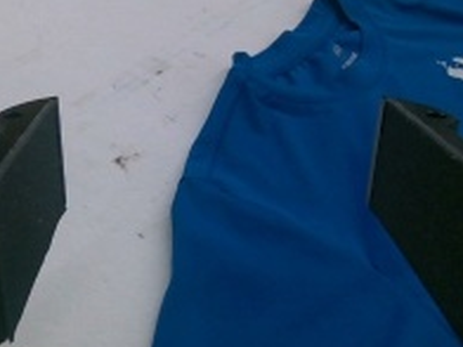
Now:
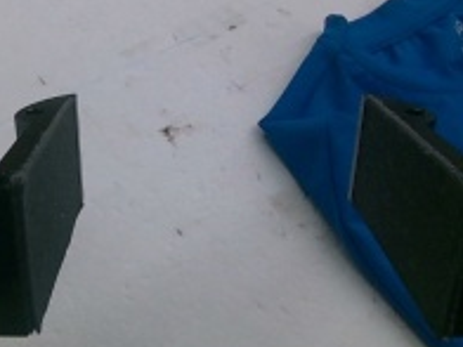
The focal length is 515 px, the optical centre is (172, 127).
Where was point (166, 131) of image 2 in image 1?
[118, 160]
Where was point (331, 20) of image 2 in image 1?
[237, 56]
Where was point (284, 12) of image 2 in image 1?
[200, 55]
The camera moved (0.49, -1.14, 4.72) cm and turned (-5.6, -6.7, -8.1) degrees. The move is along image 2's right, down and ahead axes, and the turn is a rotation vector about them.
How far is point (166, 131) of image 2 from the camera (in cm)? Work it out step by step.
Same point in image 1: (118, 160)
Lens distortion: small
With the camera's turn undone = (118, 160) rotated by (5.6, 6.7, 8.1) degrees = (178, 106)
Shift in y = 106 - 131 = -25 px
Pixels from centre = 106 - 127 = -21 px
Depth = (focal length * move down - pixels from centre * move ahead) / shift = (515 * (-1.14) - (-21) * 4.72) / (-25) = (-587.1 - (-99.12)) / (-25) = -487.98 / (-25) = 19.5 cm
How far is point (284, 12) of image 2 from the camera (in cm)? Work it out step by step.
Same point in image 1: (200, 55)
Lens distortion: small
With the camera's turn undone = (200, 55) rotated by (5.6, 6.7, 8.1) degrees = (276, 11)
Shift in x = 276 - 284 = -8 px, too small to triangulate
Depth by eye ~ 26.3 cm
